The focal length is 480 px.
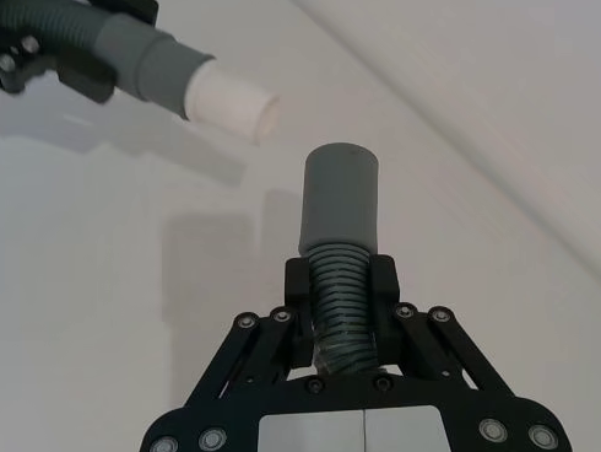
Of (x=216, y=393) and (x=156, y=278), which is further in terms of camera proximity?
(x=156, y=278)

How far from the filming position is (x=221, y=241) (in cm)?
24.3

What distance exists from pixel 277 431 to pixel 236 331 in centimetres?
4.3

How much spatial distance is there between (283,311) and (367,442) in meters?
0.056

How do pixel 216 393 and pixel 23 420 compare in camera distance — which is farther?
pixel 23 420

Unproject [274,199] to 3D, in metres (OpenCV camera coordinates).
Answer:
(-0.014, -0.014, 0.261)

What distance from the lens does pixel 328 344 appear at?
5.84 inches

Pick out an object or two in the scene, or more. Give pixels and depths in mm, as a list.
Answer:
- wide socket (341,192): 166 mm

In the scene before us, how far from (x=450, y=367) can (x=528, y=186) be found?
221mm

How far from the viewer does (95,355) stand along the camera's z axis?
0.672 ft

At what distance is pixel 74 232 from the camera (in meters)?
0.230

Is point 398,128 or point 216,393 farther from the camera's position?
point 398,128

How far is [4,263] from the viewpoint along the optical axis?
21.6 cm

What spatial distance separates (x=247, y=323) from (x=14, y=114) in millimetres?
194

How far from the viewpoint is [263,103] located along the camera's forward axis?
0.493 ft

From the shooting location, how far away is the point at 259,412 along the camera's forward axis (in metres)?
0.110

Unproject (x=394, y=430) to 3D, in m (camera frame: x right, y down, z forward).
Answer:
(0.020, 0.043, 0.101)

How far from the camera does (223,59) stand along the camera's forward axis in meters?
0.306
